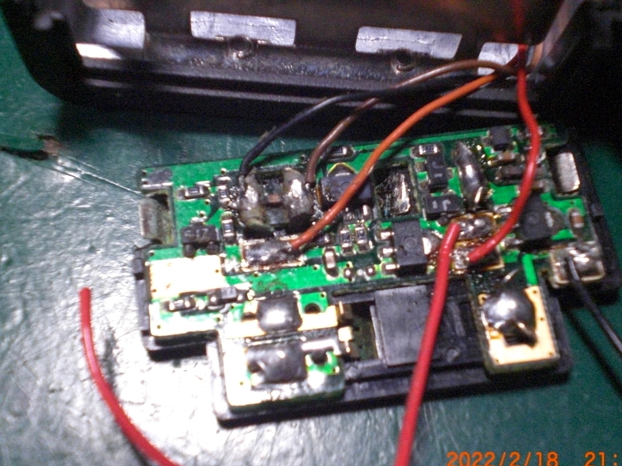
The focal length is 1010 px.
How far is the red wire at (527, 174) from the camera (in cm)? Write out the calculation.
Edges: (525, 72), (474, 263)
Real size ≈ 1.8 cm
Size in the image = √((525 − 474)² + (263 − 72)²) = 198 px
Distance from the camera = focal length × real size ÷ size in the image = 1010 × 1.8 ÷ 198 = 9.2 cm
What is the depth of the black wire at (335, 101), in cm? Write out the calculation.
Edges: (239, 172), (466, 75)
Real size ≈ 2.2 cm
Size in the image = √((466 − 239)² + (172 − 75)²) = 247 px
Distance from the camera = focal length × real size ÷ size in the image = 1010 × 2.2 ÷ 247 = 9.0 cm
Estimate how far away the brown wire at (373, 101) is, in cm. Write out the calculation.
Edges: (306, 173), (516, 56)
Real size ≈ 2.2 cm
Size in the image = √((516 − 306)² + (173 − 56)²) = 240 px
Distance from the camera = focal length × real size ÷ size in the image = 1010 × 2.2 ÷ 240 = 9.3 cm
